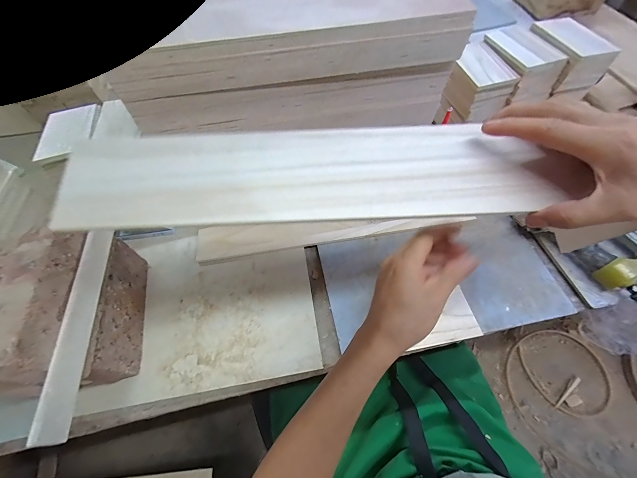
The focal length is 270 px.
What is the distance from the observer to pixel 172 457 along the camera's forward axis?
927 millimetres

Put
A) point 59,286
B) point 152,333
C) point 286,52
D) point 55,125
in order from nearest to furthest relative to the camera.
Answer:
point 59,286, point 286,52, point 152,333, point 55,125

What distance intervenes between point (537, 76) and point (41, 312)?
87.0 centimetres

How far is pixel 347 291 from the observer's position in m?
0.485

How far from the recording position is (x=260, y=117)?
1.583 feet

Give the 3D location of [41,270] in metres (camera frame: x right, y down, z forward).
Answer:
(-0.303, 0.034, 0.294)

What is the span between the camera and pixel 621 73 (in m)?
0.767

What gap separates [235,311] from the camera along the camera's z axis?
470 millimetres

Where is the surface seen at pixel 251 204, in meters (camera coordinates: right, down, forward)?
(-0.057, -0.029, 0.228)

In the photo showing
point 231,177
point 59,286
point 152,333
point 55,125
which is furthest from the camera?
point 55,125

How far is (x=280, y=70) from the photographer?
0.429 metres

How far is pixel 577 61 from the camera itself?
0.522 m

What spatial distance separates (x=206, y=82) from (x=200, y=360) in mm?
439

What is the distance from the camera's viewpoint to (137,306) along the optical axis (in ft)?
1.490

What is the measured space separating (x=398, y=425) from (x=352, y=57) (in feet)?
1.893

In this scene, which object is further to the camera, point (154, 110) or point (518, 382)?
point (518, 382)

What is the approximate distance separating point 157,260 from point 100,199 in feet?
1.089

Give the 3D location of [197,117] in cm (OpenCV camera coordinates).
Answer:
(-20.6, -20.7, 46.1)

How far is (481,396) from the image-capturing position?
0.482m

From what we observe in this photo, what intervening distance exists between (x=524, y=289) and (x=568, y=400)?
83.3 cm

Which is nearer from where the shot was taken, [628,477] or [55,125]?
[55,125]

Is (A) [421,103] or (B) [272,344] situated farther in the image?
(A) [421,103]

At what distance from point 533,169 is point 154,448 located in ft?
4.117
